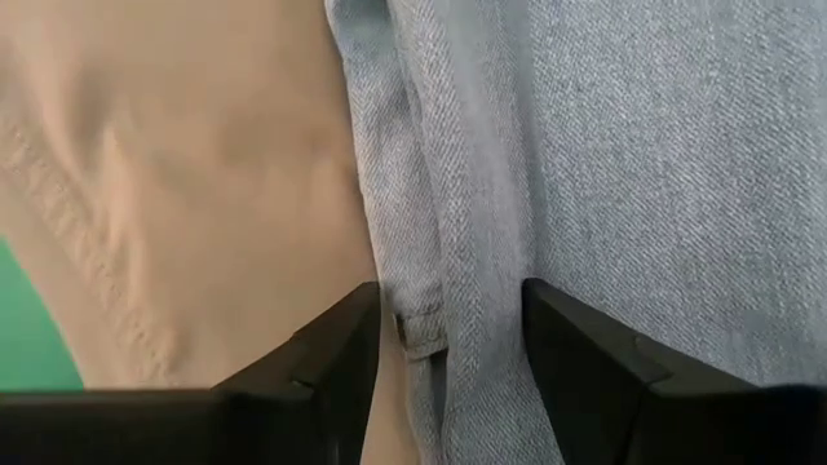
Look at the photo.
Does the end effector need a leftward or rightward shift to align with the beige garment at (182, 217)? left
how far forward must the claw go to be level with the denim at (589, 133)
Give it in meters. roughly 0.016 meters
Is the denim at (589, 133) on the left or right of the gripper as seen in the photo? right
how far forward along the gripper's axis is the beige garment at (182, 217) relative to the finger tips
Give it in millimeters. roughly 20 millimeters
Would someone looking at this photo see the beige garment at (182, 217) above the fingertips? yes
